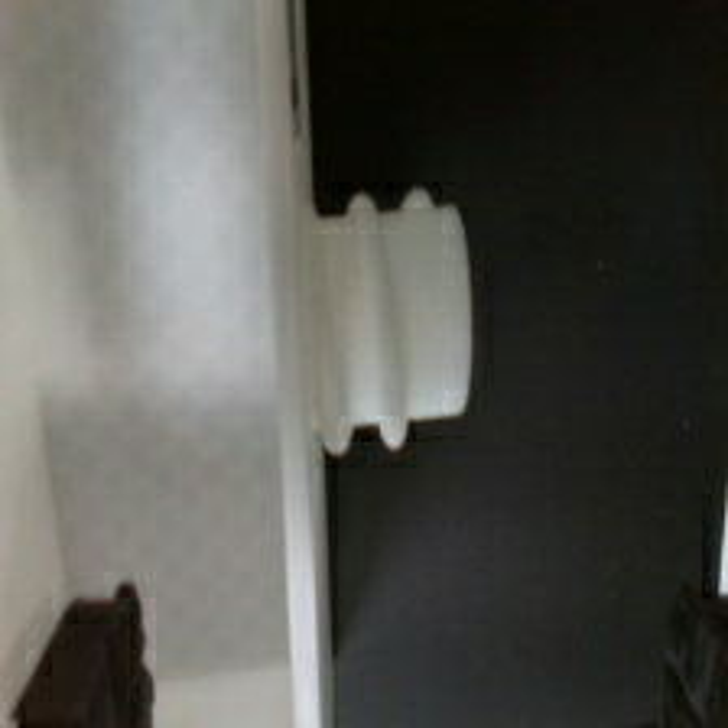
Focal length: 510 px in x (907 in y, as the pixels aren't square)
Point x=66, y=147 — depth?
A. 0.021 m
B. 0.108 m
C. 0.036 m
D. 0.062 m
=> B
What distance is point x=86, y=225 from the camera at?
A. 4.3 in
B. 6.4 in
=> A
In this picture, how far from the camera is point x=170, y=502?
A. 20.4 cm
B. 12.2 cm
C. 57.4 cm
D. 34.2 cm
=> B
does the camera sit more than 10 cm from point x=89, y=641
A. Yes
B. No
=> B
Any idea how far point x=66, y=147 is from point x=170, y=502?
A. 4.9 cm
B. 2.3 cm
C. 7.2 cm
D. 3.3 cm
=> A
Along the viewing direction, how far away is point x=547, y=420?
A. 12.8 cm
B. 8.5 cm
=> A
